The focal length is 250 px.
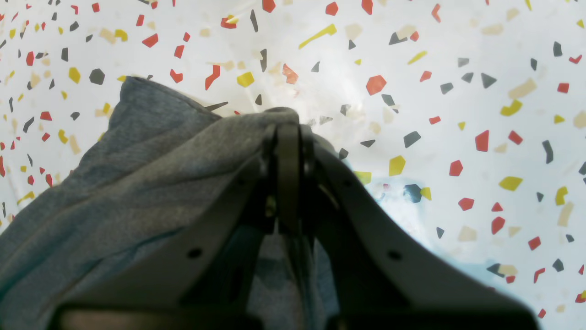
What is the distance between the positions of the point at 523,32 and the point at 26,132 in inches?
15.91

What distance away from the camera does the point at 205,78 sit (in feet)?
0.644

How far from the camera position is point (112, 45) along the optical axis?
0.680ft

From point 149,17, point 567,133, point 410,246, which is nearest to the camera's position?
point 410,246

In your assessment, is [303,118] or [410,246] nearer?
[410,246]

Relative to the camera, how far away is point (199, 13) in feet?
0.637

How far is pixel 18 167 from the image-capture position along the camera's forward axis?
0.751 feet

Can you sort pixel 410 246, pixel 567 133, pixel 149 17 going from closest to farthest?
pixel 410 246, pixel 567 133, pixel 149 17

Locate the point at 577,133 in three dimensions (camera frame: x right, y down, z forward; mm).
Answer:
(186, -21, 161)

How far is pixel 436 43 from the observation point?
0.170m

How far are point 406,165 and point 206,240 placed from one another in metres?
0.155

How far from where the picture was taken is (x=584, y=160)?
0.161m

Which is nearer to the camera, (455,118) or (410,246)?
(410,246)

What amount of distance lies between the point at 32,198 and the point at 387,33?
33.3 cm

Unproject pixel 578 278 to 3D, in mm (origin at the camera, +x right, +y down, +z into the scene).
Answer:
(194, 77, 166)

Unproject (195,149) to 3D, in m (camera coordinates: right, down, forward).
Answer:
(-0.063, -0.010, 0.160)

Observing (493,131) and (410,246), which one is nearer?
(410,246)

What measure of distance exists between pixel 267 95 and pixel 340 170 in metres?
0.119

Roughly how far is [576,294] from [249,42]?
291mm

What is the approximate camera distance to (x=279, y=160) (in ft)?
0.301

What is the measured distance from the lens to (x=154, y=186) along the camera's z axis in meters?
0.168

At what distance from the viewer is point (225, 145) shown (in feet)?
0.512
